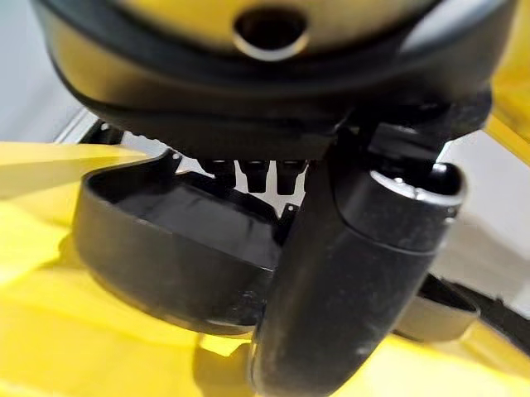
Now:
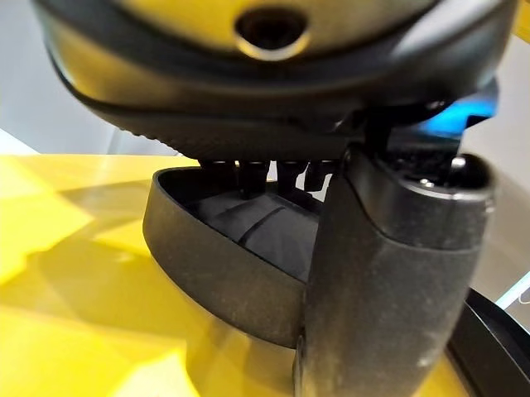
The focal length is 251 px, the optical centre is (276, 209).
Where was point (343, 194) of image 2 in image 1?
on the gripper
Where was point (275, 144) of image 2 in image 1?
on the gripper
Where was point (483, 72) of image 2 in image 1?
on the gripper
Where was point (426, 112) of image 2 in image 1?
on the gripper
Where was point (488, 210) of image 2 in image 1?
on the gripper
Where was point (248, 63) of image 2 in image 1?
on the gripper
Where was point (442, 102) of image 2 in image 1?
on the gripper
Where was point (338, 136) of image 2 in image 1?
on the gripper
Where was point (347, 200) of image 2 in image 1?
on the gripper
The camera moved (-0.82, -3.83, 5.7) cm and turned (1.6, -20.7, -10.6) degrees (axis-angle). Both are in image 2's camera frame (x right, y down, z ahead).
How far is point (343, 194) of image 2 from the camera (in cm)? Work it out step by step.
In image 1: it moves with the camera, so can't triangulate
Depth ≈ 6.2 cm
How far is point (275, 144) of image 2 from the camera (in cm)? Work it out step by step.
In image 1: it moves with the camera, so can't triangulate
Depth ≈ 7.0 cm
